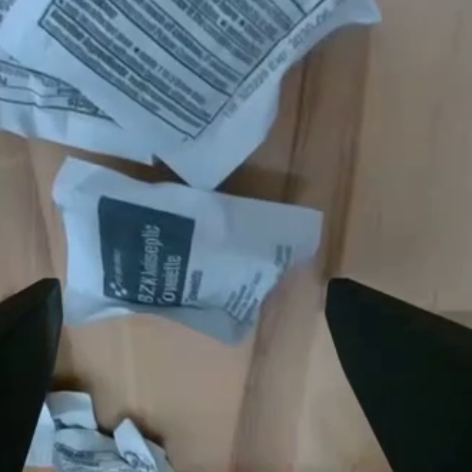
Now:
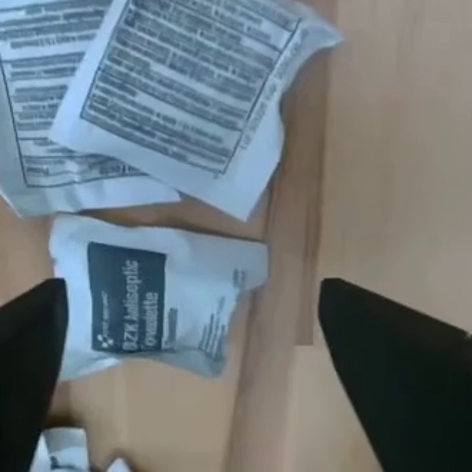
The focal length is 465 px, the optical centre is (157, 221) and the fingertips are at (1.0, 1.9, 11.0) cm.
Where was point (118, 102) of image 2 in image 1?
[89, 18]
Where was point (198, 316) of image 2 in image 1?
[227, 283]
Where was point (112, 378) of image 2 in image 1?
[121, 336]
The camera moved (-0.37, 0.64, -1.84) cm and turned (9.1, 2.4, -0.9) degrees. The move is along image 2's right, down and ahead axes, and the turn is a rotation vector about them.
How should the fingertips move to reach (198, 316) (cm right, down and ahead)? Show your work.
Same point in image 1: (227, 283)
Lens distortion: small
Without the rotation = (227, 283) rotated by (-9.1, -2.4, 0.9) degrees = (208, 361)
Shift in y = 361 - 316 = 45 px
Pixels from centre = 361 - 221 = 140 px
Depth = (focal length * move down - pixels from centre * move ahead) / shift = (465 * 0.64 - 140 * (-1.84)) / 45 = (297.6 - (-257.6)) / 45 = 555.2 / 45 = 12.3 cm
Right of the camera = (x - centre x) * depth / focal length = (198 - 157) * 12.3 / 465 = 1.1 cm
Down from the camera = (y - centre y) * depth / focal length = (316 - 221) * 12.3 / 465 = 2.5 cm
From the fingertips = (right, down, depth) - fingertips = (1.1, 2.5, 12.3) - (1.0, 1.9, 11.0) = (0.1, 0.6, 1.3) cm
If I closed now, would that point be between the fingertips? maybe
